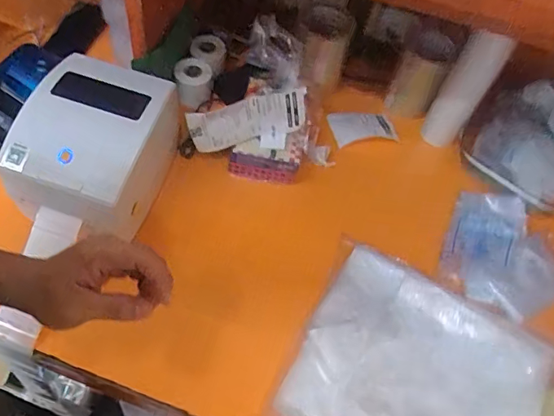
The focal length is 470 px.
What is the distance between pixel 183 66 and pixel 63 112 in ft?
0.93

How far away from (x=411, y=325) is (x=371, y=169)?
296mm

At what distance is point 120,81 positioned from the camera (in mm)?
651

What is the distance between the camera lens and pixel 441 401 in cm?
62.2

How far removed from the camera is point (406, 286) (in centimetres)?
70.5

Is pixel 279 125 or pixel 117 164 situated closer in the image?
pixel 117 164

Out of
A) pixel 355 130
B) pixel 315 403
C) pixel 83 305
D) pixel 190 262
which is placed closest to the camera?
pixel 83 305

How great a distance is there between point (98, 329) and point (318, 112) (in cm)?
54.5

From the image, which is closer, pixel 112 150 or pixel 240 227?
pixel 112 150

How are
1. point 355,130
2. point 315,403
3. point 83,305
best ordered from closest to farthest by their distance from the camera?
point 83,305
point 315,403
point 355,130

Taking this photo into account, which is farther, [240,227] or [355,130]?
[355,130]

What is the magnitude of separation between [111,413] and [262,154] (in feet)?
2.49

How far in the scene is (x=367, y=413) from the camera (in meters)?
0.59

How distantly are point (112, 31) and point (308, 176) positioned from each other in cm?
56.6

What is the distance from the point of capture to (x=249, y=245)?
2.483 ft

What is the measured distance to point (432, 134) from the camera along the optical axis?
893 millimetres

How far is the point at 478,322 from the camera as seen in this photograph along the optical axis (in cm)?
68.7

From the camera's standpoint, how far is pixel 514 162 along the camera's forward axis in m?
0.83

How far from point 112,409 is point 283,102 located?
2.714ft

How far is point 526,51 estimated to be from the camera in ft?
2.35

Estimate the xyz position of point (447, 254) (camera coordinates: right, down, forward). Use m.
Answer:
(0.258, 0.071, 0.743)

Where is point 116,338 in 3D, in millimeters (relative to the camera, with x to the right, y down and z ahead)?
(-218, 177, 628)

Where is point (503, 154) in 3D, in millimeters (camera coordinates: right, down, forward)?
(382, -91, 836)
